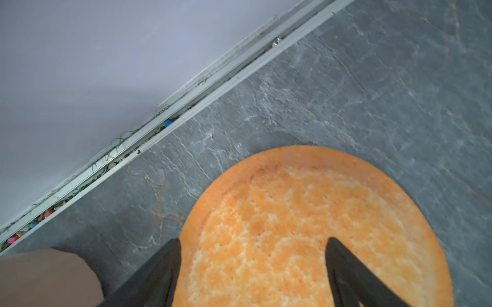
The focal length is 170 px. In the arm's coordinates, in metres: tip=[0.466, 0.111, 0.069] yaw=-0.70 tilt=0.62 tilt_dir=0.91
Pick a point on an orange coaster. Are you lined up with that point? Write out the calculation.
Orange coaster: pixel (298, 195)
Going straight down, the gripper lands at: (248, 225)
Gap right in the image ≈ 0.040 m
Gap up in the image ≈ 0.024 m
Image right, in the arm's axes = (cos(yaw), sin(yaw)) = (cos(-0.70), sin(-0.70)) = (0.765, -0.644)
Image up, in the arm's axes = (-sin(yaw), cos(yaw)) = (0.644, 0.765)
Move = gap right * image right + gap up * image up = 0.040 * (0.765, -0.644) + 0.024 * (0.644, 0.765) = (0.046, -0.007) m
New position = tip + move = (0.466, 0.111) + (0.046, -0.007) = (0.512, 0.104) m
Distance to move = sqrt(0.046^2 + (-0.007)^2) = 0.047 m
Lined up (within 0.02 m)? 0.047 >= 0.02, so no
